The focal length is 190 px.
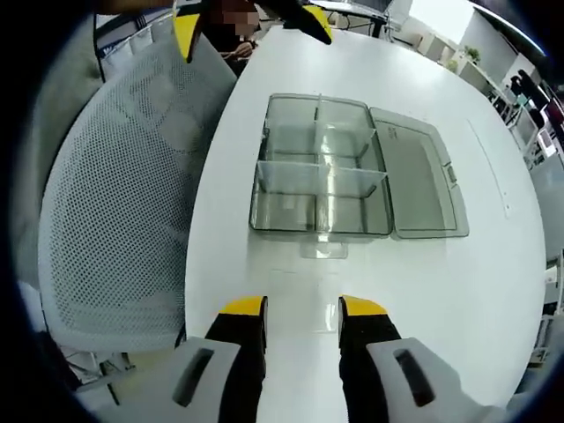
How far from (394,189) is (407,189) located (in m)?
0.022

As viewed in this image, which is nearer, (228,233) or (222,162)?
(228,233)

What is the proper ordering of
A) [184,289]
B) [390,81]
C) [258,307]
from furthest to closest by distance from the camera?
[390,81], [184,289], [258,307]

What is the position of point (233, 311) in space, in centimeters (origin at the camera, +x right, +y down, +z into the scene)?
(-3.2, 5.0, 8.2)

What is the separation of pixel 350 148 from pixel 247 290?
0.187 m

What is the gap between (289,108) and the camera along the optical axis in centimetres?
20.2

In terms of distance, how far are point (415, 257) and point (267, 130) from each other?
0.211 meters

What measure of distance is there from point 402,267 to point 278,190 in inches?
6.23

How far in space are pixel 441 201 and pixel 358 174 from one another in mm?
137

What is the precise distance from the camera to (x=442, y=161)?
186mm

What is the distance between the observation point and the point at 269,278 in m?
0.169

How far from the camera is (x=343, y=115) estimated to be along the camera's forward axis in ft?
0.677

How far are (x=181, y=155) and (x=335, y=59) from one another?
383mm

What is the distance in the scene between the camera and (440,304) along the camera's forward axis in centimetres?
15.8

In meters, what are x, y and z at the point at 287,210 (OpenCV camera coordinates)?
(-0.008, -0.005, 0.190)

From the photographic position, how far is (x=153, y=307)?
129mm

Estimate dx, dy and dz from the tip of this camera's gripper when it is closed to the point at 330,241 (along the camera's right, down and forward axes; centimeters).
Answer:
(1.5, -3.5, 1.0)

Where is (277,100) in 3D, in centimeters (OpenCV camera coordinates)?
(-2.2, -13.4, 18.9)

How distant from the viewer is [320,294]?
16.5 cm

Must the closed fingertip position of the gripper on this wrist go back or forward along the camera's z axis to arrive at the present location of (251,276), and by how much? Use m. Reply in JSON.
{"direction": "forward", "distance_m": 0.041}

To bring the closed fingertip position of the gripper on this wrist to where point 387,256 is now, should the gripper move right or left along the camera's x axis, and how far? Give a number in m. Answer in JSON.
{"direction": "right", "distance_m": 0.086}

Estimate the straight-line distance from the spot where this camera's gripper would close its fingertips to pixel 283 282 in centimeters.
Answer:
4.7

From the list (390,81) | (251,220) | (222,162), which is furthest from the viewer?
(390,81)

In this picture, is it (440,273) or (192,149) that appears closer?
(440,273)

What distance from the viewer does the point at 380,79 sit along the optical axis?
291 millimetres

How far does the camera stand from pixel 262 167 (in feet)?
0.493
